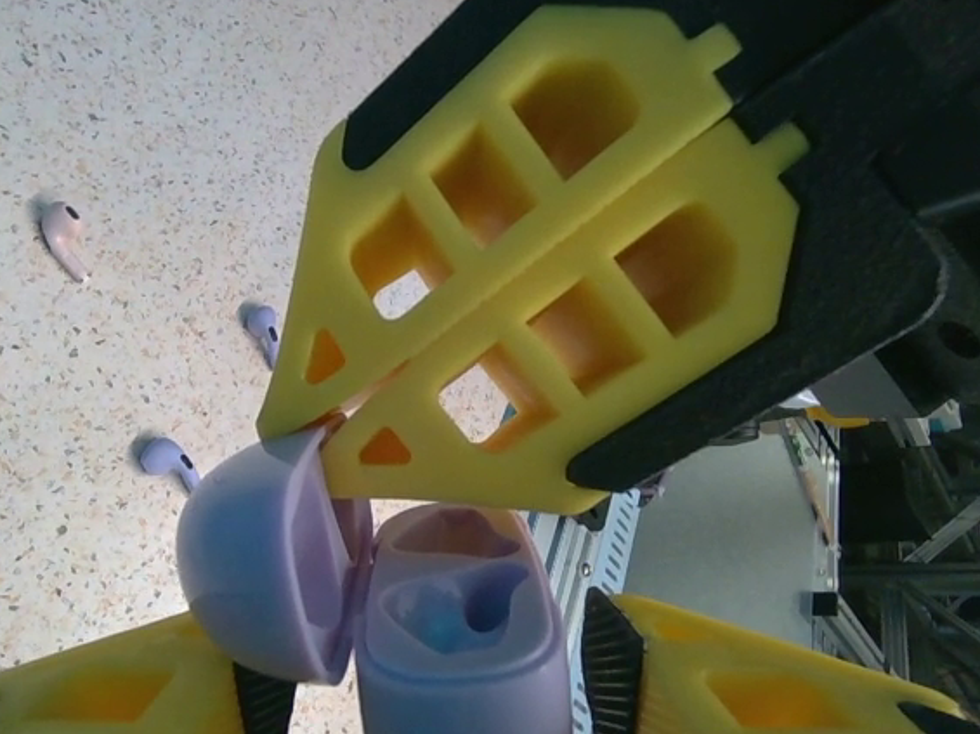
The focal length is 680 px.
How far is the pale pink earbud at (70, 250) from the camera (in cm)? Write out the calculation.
True size ≈ 3.3 cm
Endpoints: (53, 204), (82, 282)
Size in the image = √((82 − 53)² + (282 − 204)²) = 83 px
Depth = focal length × true size ÷ size in the image = 680 × 3.3 ÷ 83 = 27.0 cm
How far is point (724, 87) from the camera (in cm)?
6.2
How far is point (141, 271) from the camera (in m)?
0.30
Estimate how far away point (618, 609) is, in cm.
7.9
